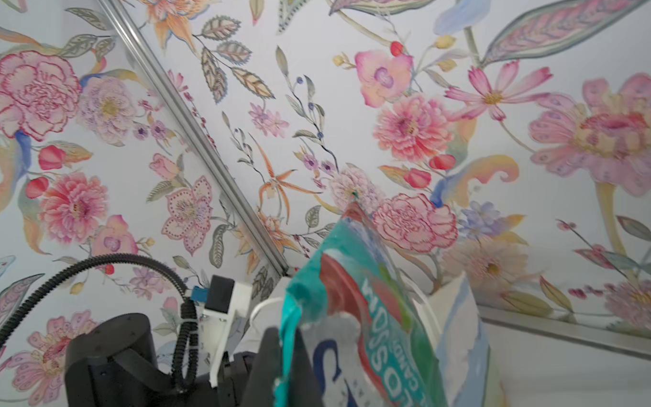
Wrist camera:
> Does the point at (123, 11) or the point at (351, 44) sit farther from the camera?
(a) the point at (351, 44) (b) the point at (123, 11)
(b) the point at (123, 11)
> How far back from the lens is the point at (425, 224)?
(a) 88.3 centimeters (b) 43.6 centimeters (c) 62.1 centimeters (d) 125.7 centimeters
(c) 62.1 centimeters
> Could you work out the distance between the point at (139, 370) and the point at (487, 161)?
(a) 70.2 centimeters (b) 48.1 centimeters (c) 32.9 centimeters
(b) 48.1 centimeters
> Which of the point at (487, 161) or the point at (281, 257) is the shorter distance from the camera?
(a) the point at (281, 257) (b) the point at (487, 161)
(b) the point at (487, 161)
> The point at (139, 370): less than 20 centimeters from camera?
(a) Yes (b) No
(b) No
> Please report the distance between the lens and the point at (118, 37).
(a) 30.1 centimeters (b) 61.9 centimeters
(b) 61.9 centimeters
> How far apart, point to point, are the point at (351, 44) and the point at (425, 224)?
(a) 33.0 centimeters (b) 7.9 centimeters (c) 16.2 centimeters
(a) 33.0 centimeters
